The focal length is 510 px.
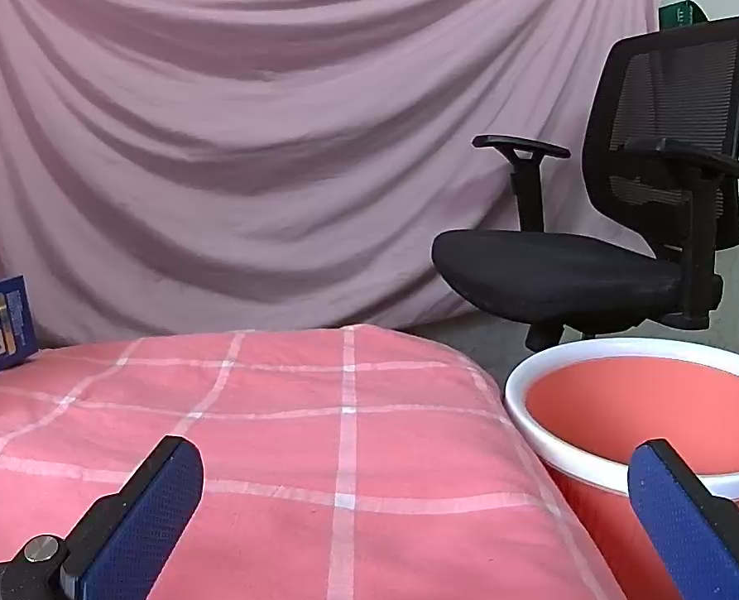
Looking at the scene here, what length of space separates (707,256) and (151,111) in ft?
3.780

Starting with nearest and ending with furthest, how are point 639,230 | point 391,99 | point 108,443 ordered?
point 108,443 → point 639,230 → point 391,99

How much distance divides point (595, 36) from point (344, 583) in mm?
1336

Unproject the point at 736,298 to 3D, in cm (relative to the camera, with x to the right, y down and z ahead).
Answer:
(121.0, -0.3, 137.1)

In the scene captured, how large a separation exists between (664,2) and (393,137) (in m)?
0.879

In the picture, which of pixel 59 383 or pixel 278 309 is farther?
pixel 278 309

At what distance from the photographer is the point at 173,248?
1.126 m

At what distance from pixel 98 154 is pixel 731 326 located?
193.8cm

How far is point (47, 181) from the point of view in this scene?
1053 millimetres

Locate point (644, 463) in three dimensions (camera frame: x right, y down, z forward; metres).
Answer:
(0.061, 0.037, 0.099)

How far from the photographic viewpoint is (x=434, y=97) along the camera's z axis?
1.116 metres

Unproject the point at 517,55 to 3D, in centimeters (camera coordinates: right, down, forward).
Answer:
(35.7, -60.7, 111.5)

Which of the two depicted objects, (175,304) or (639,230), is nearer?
(639,230)

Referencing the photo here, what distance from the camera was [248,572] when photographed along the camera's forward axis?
0.566 ft

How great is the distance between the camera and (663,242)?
3.028ft

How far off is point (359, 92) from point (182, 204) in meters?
0.484

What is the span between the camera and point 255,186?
113.7 cm

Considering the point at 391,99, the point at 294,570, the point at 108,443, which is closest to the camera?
the point at 294,570

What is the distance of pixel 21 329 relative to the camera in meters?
0.390

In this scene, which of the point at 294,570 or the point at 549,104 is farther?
the point at 549,104

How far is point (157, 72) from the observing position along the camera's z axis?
1056mm

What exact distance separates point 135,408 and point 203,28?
102.7 centimetres

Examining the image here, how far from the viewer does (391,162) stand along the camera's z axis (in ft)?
3.781
